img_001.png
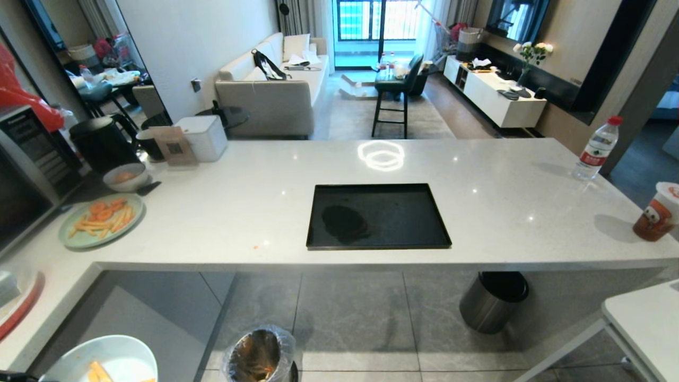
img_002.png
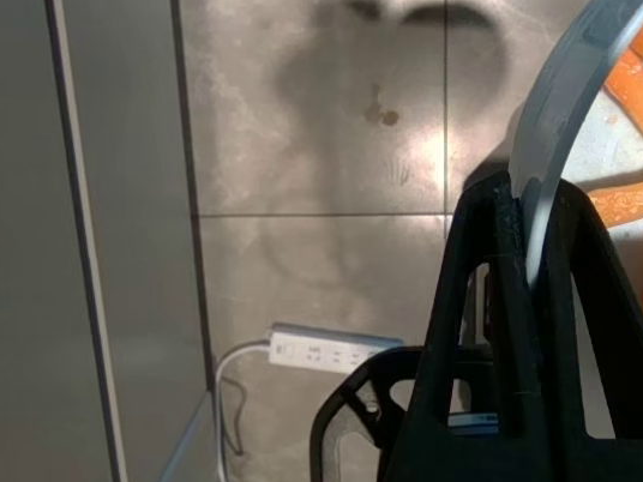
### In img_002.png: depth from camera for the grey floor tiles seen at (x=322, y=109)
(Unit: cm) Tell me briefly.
It's roughly 115.9 centimetres from the lens.

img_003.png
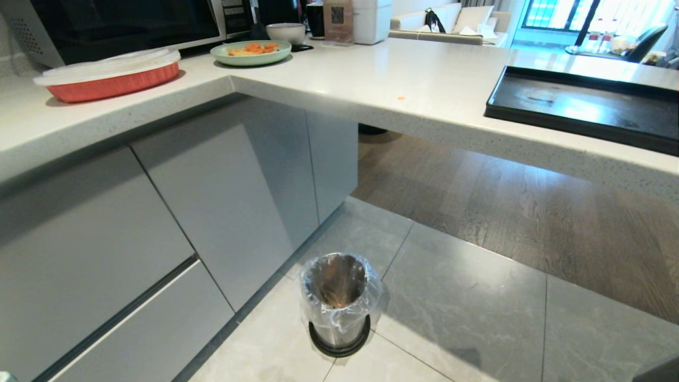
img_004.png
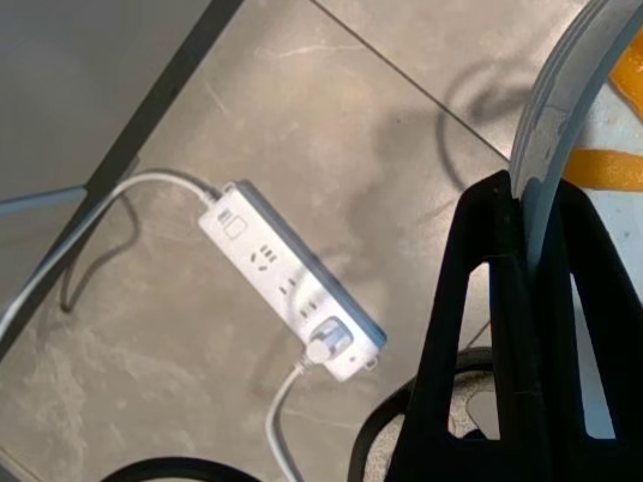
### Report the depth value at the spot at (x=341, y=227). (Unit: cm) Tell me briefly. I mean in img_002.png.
Around 121.1 centimetres.

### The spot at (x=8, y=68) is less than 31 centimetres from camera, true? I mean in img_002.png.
no

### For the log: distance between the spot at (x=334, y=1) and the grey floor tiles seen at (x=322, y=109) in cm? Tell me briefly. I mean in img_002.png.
Close to 15.4 centimetres.

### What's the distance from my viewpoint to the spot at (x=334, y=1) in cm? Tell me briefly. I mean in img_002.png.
Somewhere near 111.0 centimetres.

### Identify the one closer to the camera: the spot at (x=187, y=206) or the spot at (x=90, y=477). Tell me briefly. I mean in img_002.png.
The spot at (x=90, y=477) is the nearer one.

